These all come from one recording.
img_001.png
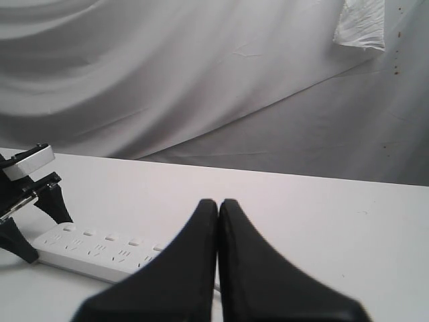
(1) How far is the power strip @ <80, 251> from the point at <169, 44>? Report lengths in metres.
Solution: 1.001
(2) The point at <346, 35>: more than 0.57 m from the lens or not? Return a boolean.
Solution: true
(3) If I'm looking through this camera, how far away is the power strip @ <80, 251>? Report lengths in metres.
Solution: 0.463
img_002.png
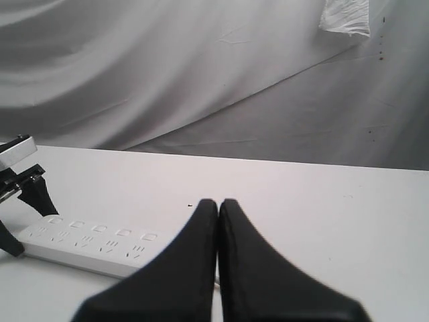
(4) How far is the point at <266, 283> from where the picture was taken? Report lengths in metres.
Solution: 0.064
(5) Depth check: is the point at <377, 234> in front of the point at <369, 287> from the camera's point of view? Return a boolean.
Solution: false
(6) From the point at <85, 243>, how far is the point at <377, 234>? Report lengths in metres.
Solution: 0.410
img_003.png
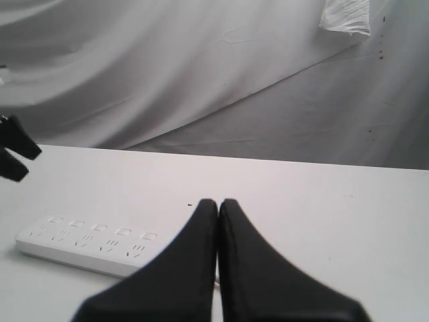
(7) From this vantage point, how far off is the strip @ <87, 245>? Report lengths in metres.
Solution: 0.449
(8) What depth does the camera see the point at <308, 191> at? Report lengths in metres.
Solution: 0.599
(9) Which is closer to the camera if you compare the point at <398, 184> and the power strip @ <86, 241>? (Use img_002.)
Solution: power strip @ <86, 241>
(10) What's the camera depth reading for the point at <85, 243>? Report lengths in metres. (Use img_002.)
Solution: 0.454
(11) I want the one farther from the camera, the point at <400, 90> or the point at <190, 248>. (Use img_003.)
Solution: point at <400, 90>
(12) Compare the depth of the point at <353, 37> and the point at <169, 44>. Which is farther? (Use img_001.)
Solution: point at <169, 44>
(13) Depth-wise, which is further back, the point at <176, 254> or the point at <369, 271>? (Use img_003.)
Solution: point at <369, 271>
